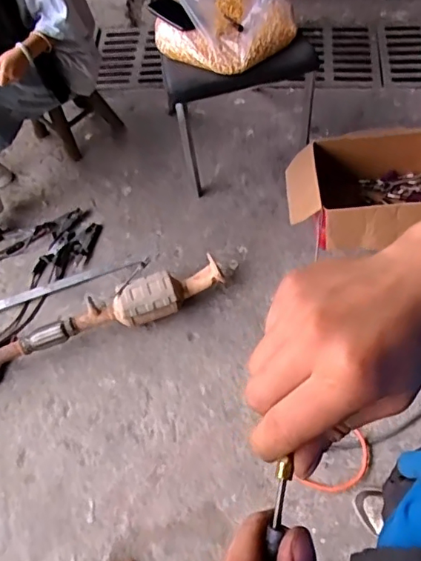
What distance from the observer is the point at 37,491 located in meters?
1.461

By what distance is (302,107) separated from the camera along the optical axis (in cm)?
202.0

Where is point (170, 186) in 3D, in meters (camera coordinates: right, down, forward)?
(-0.148, -0.348, 1.899)

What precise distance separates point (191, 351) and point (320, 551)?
0.621 meters

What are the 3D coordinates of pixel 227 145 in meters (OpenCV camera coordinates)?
(0.063, -0.511, 1.927)

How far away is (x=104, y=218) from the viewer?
1.847 m

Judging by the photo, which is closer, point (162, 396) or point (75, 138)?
point (162, 396)

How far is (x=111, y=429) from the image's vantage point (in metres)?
1.500

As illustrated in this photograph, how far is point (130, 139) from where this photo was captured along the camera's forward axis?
209.4 centimetres

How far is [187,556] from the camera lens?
1323 mm

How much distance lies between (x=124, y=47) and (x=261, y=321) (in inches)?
57.01

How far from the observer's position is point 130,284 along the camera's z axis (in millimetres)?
1556

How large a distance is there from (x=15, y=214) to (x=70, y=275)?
34.7cm

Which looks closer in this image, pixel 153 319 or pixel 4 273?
pixel 153 319

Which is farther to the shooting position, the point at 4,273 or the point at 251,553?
the point at 4,273

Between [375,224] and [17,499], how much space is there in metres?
1.241

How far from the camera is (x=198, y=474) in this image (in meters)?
1.407

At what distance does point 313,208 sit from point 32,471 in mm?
1080

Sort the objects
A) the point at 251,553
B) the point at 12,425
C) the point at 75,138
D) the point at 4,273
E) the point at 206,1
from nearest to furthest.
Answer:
the point at 251,553
the point at 206,1
the point at 12,425
the point at 4,273
the point at 75,138

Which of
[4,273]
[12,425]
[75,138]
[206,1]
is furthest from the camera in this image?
[75,138]

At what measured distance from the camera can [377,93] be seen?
6.761ft

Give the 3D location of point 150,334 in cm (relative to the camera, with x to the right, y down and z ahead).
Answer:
(-17.9, 16.2, 160.7)

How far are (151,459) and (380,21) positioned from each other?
2009 mm
